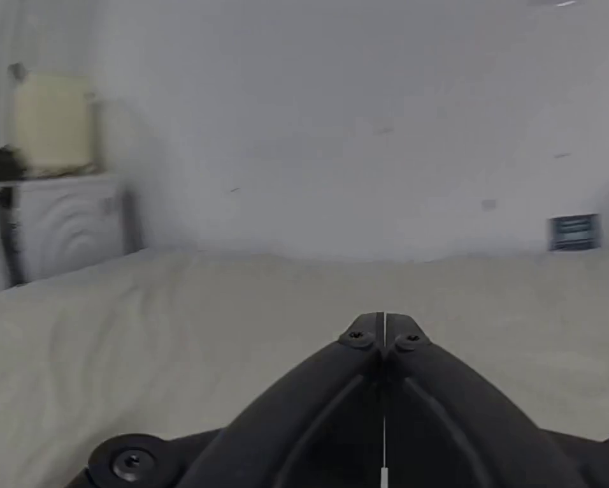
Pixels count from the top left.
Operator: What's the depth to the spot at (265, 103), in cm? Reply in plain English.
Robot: Roughly 134.5 centimeters.
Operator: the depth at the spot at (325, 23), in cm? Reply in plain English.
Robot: It's about 118.2 centimeters away.
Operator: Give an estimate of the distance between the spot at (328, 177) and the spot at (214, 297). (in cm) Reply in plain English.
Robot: Around 59.7 centimeters.
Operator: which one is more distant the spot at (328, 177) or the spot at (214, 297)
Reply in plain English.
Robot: Probably the spot at (328, 177).
